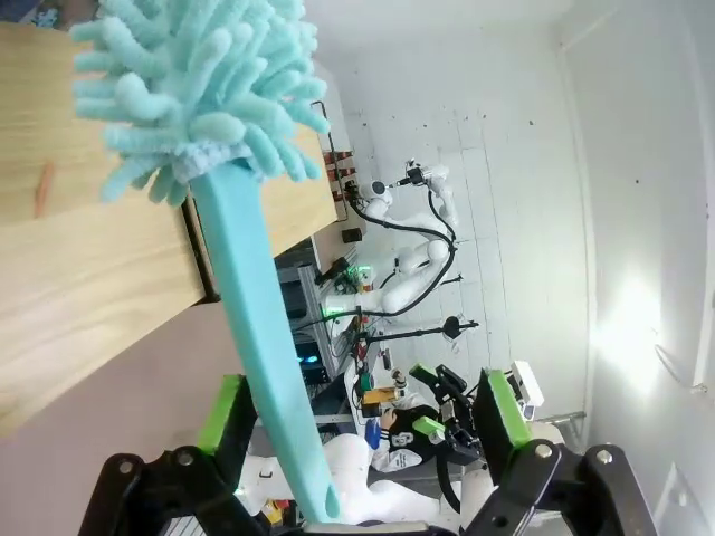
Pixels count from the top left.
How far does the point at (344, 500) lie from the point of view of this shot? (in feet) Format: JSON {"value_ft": 2.6}
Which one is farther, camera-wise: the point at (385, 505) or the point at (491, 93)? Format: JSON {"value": "point at (491, 93)"}
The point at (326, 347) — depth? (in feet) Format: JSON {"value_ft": 6.6}
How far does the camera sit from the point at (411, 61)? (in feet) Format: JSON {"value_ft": 9.7}
